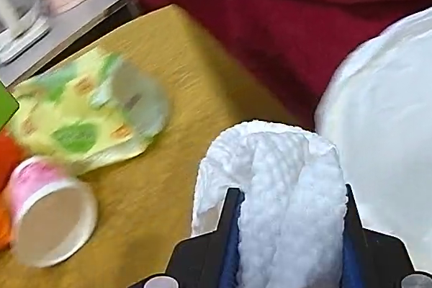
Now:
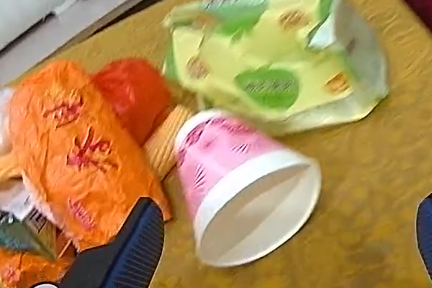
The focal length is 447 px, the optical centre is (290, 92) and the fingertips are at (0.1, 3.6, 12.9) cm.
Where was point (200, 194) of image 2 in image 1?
[15, 217]
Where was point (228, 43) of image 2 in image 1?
[52, 107]
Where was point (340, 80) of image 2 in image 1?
[125, 127]
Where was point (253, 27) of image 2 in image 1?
[63, 93]
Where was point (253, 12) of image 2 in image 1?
[64, 82]
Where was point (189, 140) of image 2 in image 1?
[16, 179]
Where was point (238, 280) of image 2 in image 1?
[52, 277]
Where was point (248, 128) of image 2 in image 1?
[51, 167]
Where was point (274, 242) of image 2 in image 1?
[72, 248]
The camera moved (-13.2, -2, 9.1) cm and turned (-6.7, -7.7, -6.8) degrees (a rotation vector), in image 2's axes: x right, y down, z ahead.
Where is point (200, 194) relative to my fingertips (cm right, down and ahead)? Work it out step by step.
Match in image 1: (15, 217)
Lens distortion: too large to triangulate
Depth by eye ≈ 23.9 cm
Right of the camera ≈ -5.0 cm
Down from the camera ≈ 5.6 cm
Offset = (right, down, depth) − fingertips = (-5.0, 5.6, 23.9) − (0.1, 3.6, 12.9) = (-5.1, 2.0, 11.0) cm
If I closed now, would that point be between the fingertips? no
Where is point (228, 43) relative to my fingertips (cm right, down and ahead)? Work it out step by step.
Match in image 1: (52, 107)
Lens distortion: too large to triangulate
Depth by eye ≈ 32.9 cm
Right of the camera = (x − centre x) × depth / focal length = (228 − 290) × 32.9 / 447 = -4.6 cm
Down from the camera = (y − centre y) × depth / focal length = (43 − 92) × 32.9 / 447 = -3.6 cm
Offset = (right, down, depth) − fingertips = (-4.6, -3.6, 32.9) − (0.1, 3.6, 12.9) = (-4.7, -7.2, 20.0) cm
If I closed now, would that point be between the fingertips? no
